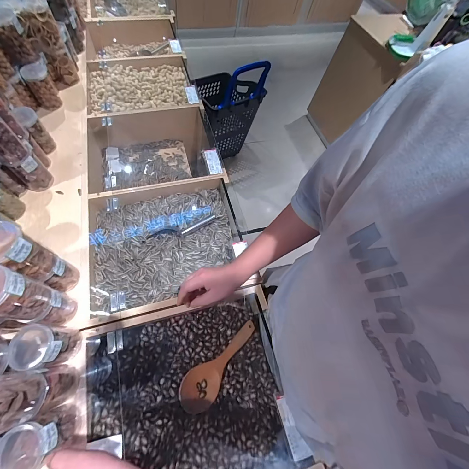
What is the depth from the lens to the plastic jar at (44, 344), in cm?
43.9
